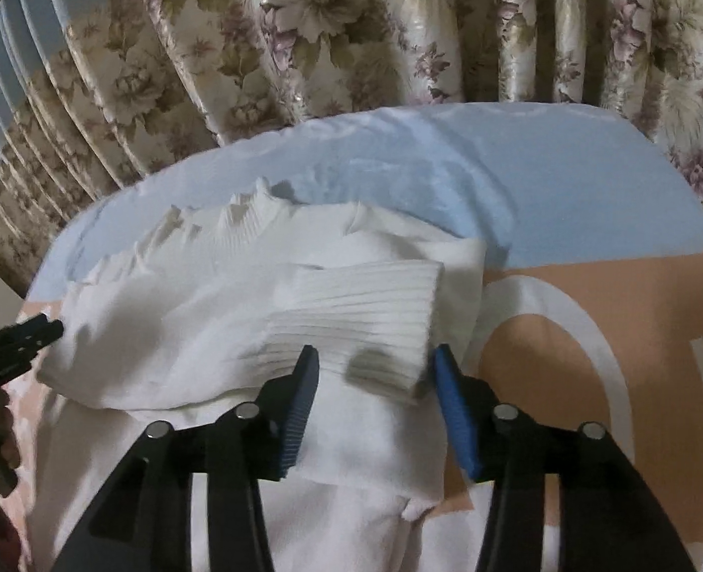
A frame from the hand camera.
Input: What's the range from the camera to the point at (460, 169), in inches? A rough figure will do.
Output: 9 inches
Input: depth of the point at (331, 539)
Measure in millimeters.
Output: 101 millimeters
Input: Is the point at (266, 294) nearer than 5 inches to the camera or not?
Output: no
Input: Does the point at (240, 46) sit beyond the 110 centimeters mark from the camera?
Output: no
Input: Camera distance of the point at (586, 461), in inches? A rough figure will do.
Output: 2 inches
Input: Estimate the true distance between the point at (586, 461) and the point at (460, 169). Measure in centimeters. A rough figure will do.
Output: 22 centimeters
